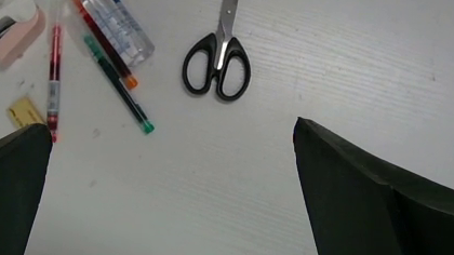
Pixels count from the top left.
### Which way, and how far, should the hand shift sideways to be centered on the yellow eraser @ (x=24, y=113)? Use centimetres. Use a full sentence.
To line the gripper up with the yellow eraser @ (x=24, y=113), it needs to move 14.4 cm left.

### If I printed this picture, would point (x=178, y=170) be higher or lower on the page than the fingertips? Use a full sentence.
In the picture, point (x=178, y=170) appears lower than the fingertips.

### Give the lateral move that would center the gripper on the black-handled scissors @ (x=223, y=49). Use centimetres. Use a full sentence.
The off-center distance of the black-handled scissors @ (x=223, y=49) from the gripper centerline is 4.2 cm right.

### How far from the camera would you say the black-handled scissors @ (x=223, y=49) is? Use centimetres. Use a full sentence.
In camera coordinates, the black-handled scissors @ (x=223, y=49) has a depth of 40.9 cm.

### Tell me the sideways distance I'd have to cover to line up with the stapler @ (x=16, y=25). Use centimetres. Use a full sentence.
The side-to-side move that centers the gripper on the stapler @ (x=16, y=25) is 15.2 cm left.

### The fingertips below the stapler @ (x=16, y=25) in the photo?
Yes.

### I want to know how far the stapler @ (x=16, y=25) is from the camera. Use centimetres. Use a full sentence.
Along the camera's viewing axis, the stapler @ (x=16, y=25) is 39.9 cm out.

